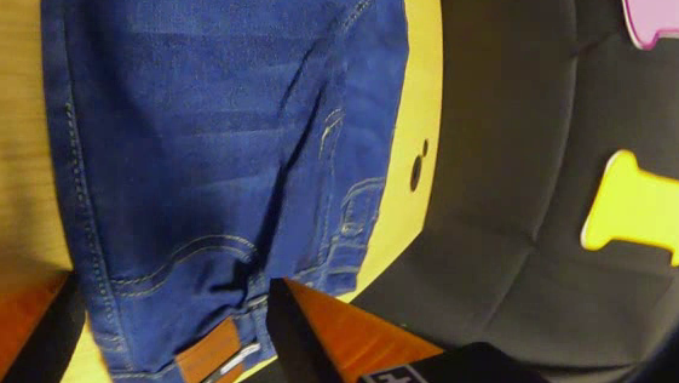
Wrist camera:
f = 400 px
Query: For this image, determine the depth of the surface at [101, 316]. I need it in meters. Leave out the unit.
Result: 0.13
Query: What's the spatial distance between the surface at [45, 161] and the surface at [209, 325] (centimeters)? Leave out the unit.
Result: 13
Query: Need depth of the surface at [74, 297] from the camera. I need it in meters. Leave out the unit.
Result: 0.12
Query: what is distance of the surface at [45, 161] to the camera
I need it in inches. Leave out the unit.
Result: 4
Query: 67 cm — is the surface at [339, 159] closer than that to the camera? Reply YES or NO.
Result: YES
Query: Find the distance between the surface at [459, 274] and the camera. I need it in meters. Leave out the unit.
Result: 0.66
